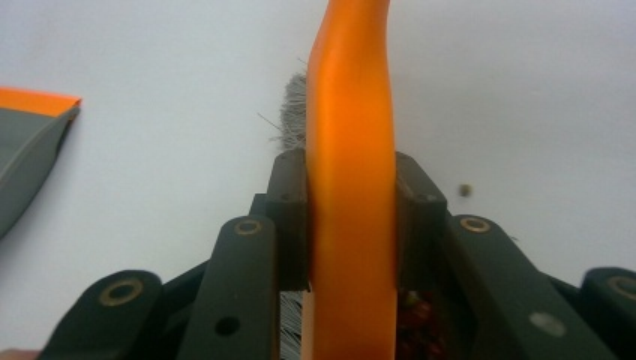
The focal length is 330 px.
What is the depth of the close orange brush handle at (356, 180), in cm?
8.2
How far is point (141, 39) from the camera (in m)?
0.203
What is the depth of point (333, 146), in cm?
7.7
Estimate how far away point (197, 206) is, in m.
0.164
